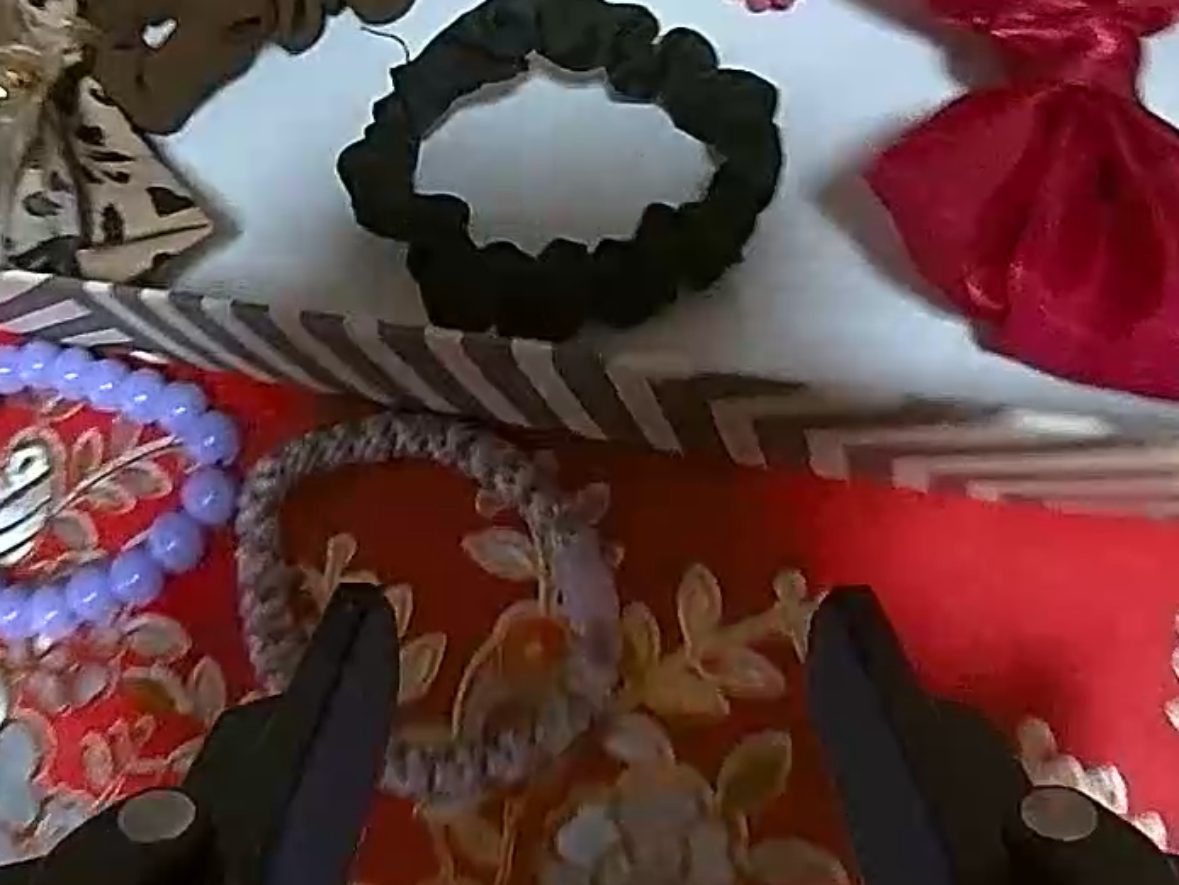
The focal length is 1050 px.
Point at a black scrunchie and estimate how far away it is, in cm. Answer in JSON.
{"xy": [617, 281], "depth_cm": 15.0}
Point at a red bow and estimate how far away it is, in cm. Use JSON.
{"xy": [1079, 226], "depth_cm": 13.2}
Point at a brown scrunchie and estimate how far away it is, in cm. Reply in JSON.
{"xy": [182, 12], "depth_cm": 19.2}
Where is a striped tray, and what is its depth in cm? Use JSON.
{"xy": [1050, 457], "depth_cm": 11.6}
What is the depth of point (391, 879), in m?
0.132
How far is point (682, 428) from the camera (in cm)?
13.9
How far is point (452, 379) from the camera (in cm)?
14.1
